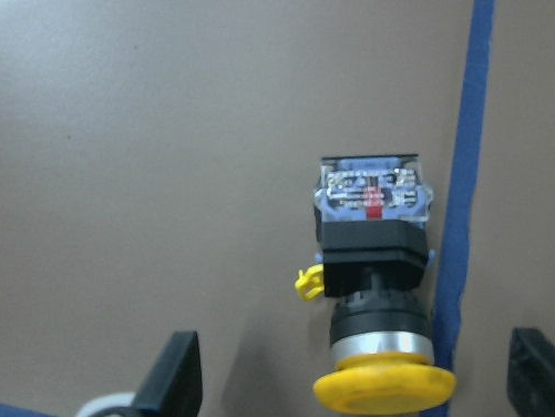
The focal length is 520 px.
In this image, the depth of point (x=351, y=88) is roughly 22 cm.
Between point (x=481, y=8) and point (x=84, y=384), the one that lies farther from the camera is point (x=481, y=8).
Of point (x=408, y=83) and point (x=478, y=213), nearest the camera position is point (x=478, y=213).
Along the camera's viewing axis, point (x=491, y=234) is 18 cm out.
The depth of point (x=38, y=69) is 24 cm.
